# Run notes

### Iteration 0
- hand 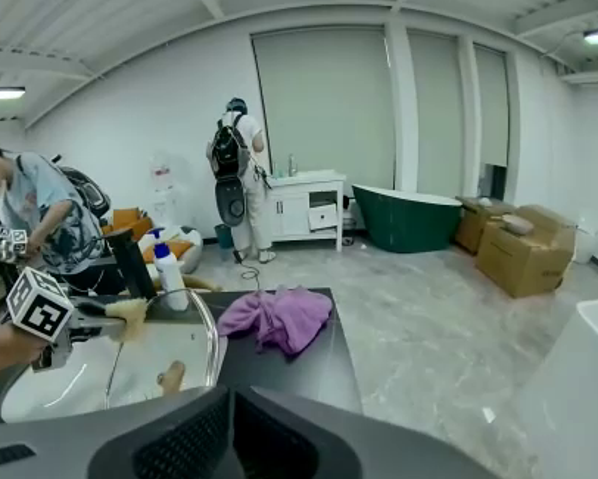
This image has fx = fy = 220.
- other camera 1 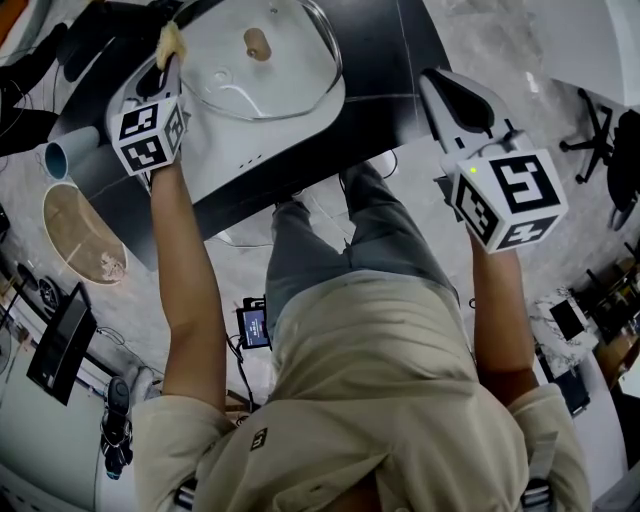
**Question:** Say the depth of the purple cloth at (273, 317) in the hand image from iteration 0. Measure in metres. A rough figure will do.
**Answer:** 0.3

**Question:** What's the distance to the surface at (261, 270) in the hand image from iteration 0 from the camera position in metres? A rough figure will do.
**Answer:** 2.2


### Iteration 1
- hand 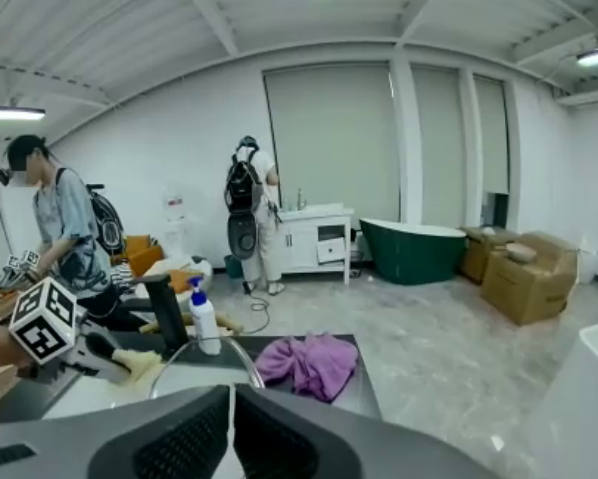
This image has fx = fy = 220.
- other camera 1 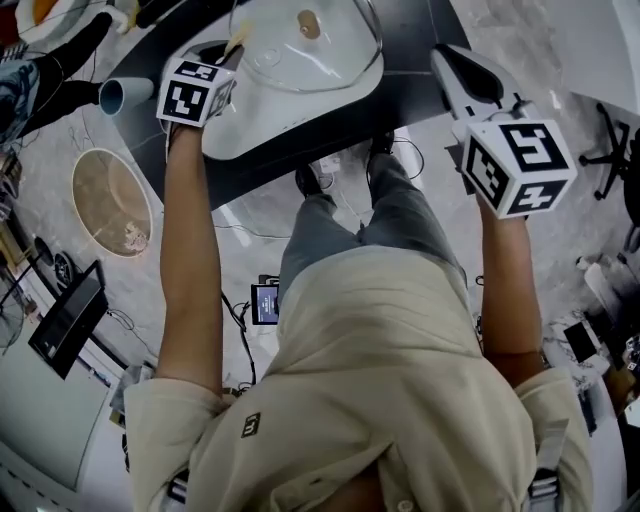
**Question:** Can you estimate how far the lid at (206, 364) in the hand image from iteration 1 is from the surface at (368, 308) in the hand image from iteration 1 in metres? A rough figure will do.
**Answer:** 1.9


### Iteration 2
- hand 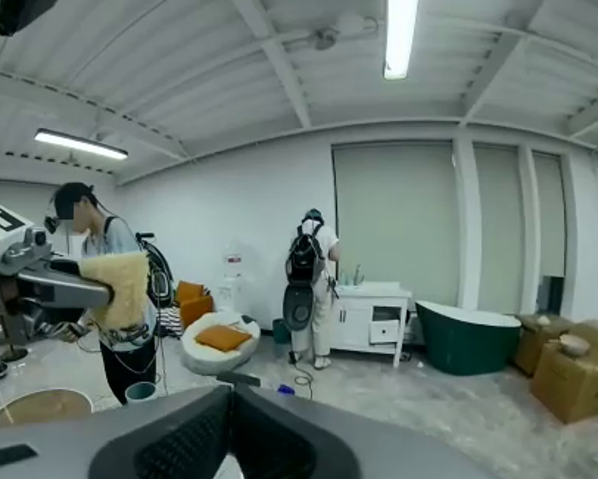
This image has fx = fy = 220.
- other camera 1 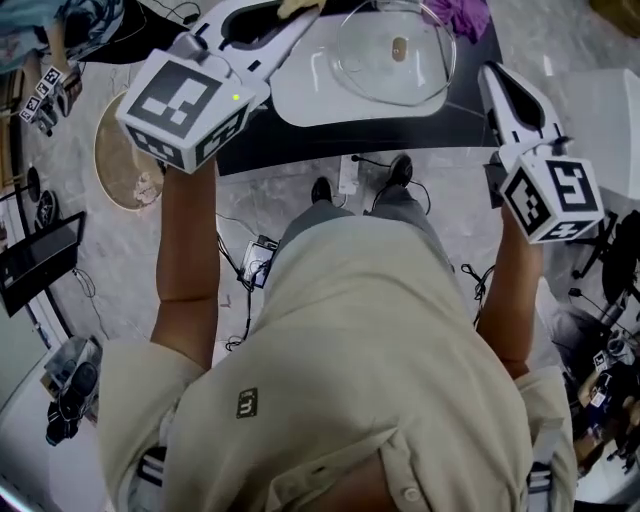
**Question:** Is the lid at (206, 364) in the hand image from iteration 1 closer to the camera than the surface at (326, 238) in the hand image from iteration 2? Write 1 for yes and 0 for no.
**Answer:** 1

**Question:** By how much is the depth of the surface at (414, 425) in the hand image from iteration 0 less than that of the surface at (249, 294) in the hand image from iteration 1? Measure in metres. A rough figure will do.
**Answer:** 1.5

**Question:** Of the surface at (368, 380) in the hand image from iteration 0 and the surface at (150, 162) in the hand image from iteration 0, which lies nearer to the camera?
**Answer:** surface at (368, 380) in the hand image from iteration 0

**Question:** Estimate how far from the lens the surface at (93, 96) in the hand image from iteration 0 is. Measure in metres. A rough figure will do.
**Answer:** 2.1

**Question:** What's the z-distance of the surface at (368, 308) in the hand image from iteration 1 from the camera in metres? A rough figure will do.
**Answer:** 2.0

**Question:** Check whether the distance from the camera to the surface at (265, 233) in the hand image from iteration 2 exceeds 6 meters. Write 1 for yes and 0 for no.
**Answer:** 0

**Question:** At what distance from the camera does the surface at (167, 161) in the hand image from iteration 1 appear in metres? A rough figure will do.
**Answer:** 2.6

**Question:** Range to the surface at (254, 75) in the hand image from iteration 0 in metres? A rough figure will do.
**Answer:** 2.4

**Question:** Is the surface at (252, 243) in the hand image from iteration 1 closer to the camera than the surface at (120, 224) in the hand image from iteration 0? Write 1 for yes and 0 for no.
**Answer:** 1

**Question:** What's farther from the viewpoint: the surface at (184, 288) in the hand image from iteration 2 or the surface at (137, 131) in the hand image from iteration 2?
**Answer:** surface at (184, 288) in the hand image from iteration 2

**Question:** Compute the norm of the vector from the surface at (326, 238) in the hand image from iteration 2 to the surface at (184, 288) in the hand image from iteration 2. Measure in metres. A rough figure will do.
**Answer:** 2.4

